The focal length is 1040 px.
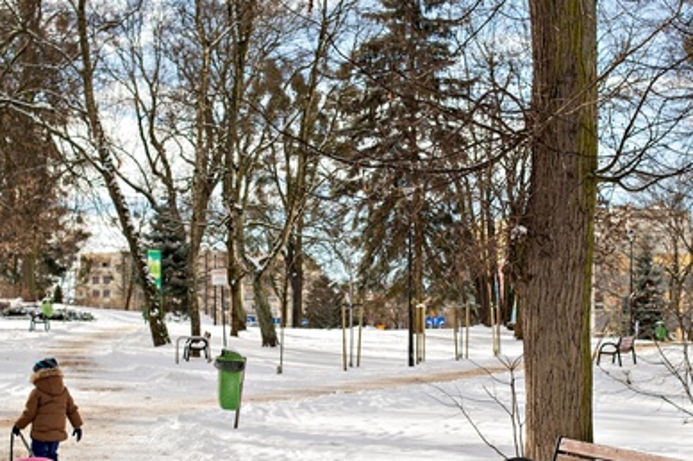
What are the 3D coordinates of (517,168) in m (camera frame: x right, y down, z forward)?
(1.94, -0.69, 11.91)

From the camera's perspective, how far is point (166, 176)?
31220 millimetres

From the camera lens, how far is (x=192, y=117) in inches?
1137

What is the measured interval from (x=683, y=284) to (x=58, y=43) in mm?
18953

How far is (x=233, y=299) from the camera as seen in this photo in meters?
39.2

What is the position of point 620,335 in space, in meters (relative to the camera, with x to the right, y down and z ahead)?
(6.69, 2.56, 25.16)

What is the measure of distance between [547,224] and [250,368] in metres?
18.1

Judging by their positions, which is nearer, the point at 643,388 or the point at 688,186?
the point at 688,186

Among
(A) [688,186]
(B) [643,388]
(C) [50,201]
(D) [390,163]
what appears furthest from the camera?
(C) [50,201]

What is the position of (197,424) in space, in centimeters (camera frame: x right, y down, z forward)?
(-203, 264, 1394)

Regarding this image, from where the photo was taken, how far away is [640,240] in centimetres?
3064

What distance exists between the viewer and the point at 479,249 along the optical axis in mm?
19728

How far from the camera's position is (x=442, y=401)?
17742 mm

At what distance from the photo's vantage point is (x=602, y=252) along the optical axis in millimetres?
27105

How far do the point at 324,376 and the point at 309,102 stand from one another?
8.50 m

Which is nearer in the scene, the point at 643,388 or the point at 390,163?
the point at 390,163

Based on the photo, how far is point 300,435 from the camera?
13.1 metres

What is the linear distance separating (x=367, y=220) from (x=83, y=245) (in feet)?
135

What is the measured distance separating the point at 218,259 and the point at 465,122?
93.2 ft

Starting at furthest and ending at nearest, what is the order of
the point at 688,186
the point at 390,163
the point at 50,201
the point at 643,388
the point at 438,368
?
the point at 50,201
the point at 438,368
the point at 643,388
the point at 688,186
the point at 390,163

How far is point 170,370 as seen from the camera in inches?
917

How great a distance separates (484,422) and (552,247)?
699 cm

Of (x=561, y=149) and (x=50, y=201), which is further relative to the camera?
(x=50, y=201)
